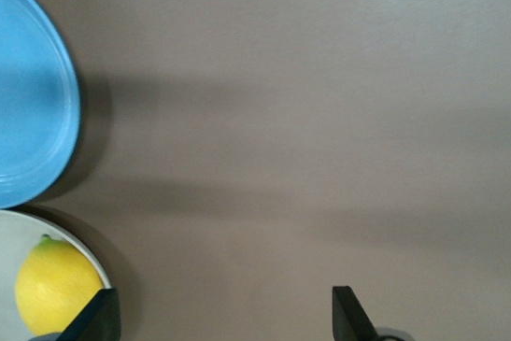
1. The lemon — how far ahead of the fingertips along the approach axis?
About 12.7 centimeters.
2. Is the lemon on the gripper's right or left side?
Left.
